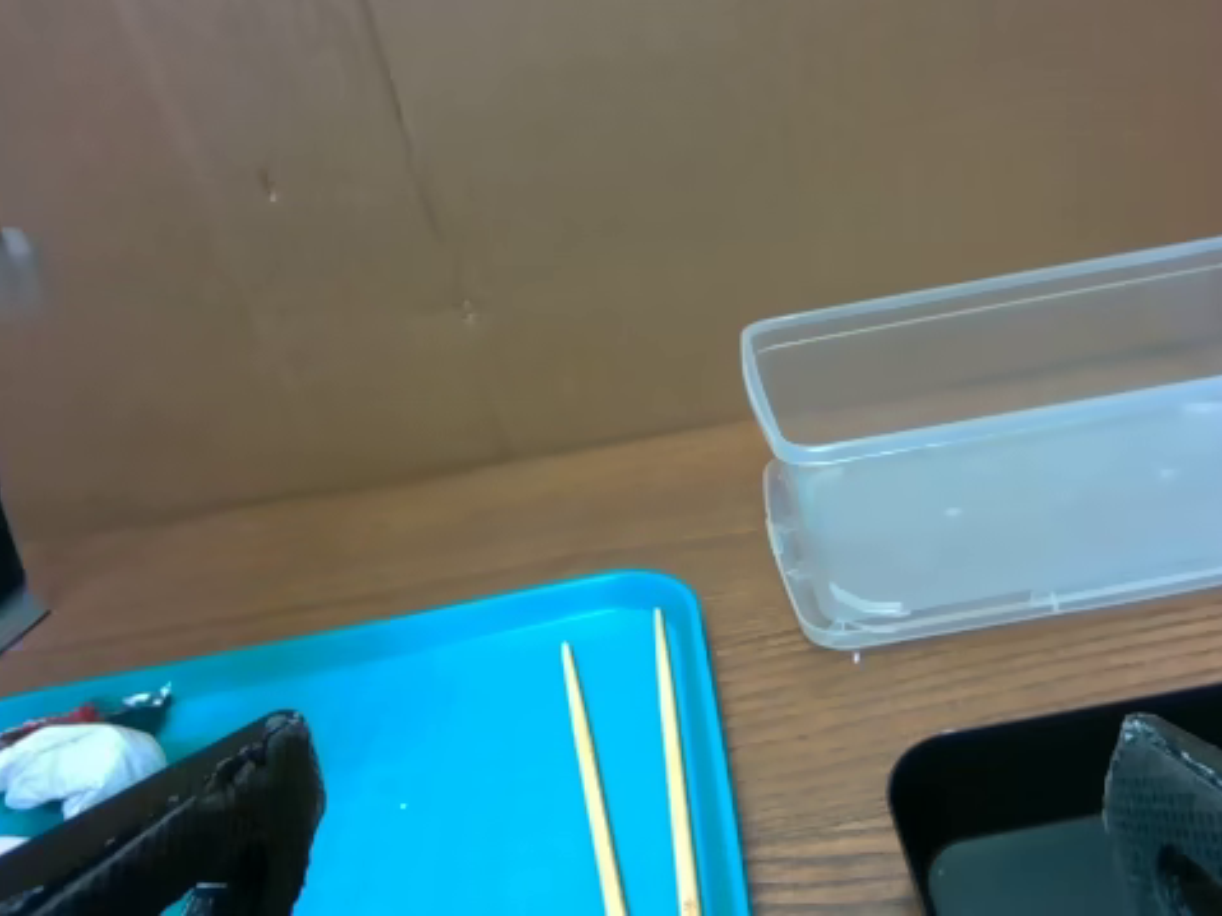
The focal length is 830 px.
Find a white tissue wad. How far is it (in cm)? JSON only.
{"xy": [72, 764], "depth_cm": 34.9}
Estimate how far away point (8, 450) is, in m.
0.626
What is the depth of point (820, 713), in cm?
35.0
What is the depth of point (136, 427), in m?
0.623
